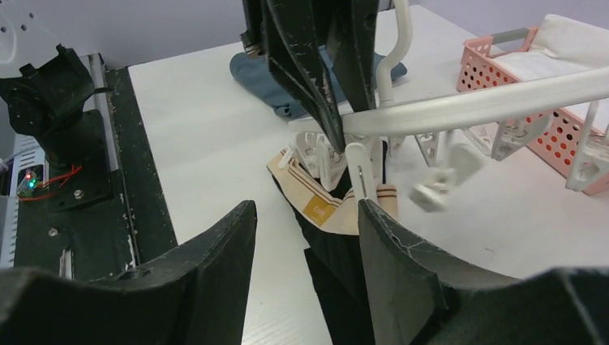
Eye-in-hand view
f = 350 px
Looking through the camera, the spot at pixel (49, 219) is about 409 millimeters away.
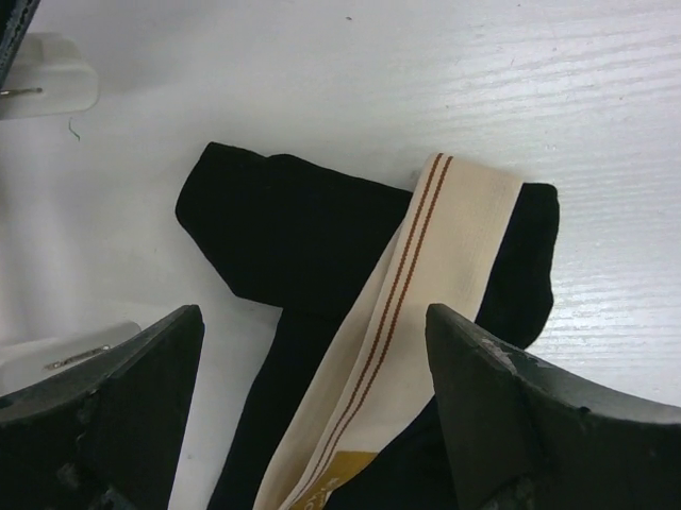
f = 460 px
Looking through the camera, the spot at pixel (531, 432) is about 77 millimeters away.
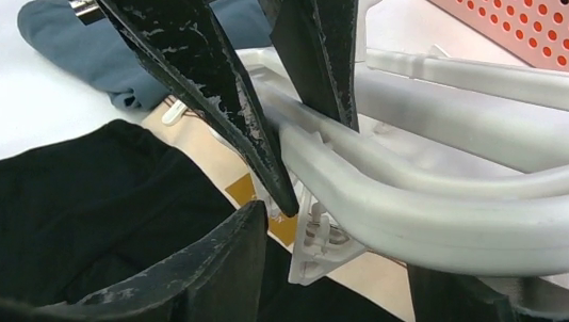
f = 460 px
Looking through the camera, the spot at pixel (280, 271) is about 268 millimeters away.
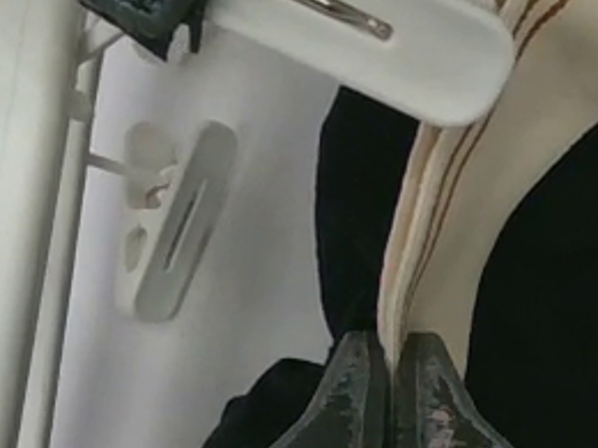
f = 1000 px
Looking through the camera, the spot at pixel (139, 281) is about 271 millimeters away.
